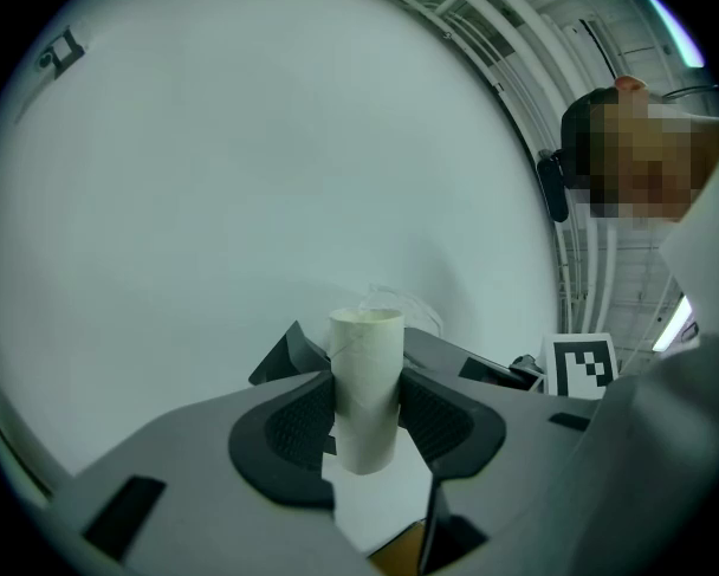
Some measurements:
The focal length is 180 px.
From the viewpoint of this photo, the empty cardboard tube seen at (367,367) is 8.1 centimetres away.
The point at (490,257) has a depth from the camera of 40.4 centimetres.
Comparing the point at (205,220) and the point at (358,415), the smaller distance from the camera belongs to the point at (358,415).
